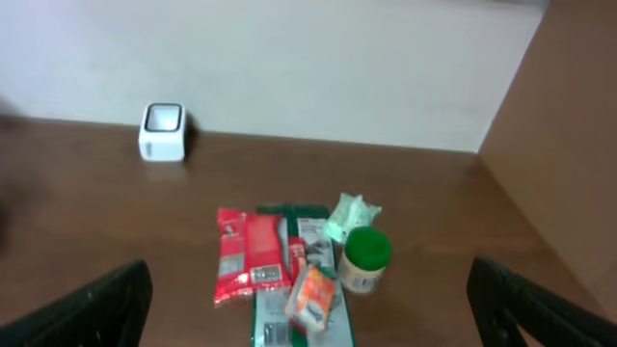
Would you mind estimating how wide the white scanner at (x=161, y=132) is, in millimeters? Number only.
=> 91
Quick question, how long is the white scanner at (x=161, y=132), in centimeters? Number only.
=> 13.3
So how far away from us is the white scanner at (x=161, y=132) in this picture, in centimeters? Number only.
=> 65.8
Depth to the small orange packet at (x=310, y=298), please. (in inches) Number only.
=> 16.4
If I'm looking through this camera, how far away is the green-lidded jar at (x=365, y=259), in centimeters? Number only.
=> 44.6
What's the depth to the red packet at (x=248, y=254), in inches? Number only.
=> 18.9
